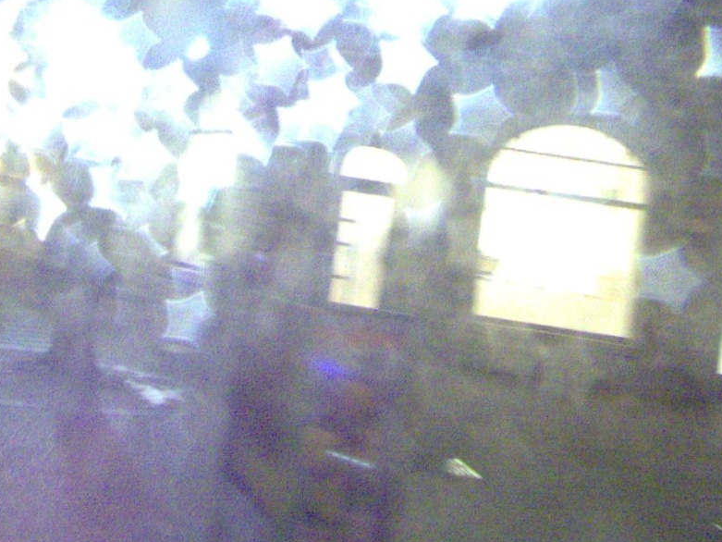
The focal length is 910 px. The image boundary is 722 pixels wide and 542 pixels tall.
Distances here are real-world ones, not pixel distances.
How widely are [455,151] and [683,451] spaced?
506 cm

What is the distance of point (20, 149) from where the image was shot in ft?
68.6

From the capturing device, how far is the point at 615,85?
13160 millimetres

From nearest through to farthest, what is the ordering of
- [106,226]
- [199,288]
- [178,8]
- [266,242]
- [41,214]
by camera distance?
[106,226], [266,242], [199,288], [178,8], [41,214]

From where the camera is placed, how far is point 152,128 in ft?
49.9

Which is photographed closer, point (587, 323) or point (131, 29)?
point (131, 29)

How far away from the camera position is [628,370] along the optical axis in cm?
1338

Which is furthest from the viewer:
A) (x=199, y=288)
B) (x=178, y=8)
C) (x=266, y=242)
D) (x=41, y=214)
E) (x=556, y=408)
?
(x=41, y=214)

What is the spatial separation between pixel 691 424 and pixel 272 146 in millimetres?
5970

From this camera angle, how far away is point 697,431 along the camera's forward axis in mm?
10684

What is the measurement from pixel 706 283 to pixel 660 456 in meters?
5.15

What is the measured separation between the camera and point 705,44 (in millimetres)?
13331

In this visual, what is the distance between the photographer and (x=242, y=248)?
12698 mm

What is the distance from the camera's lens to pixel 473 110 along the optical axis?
12908 mm

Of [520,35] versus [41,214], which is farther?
[41,214]

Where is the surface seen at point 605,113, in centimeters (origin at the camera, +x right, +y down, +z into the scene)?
(325, -209, 1320)

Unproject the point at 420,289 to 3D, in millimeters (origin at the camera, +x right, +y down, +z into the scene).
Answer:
(759, 237, 12943)

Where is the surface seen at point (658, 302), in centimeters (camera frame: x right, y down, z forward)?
(394, 38, 1345)

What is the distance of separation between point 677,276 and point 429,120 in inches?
154

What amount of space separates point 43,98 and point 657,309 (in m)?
13.2

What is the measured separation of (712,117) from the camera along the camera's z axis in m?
13.4

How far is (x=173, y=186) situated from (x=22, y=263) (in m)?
4.78

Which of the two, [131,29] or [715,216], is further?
[715,216]
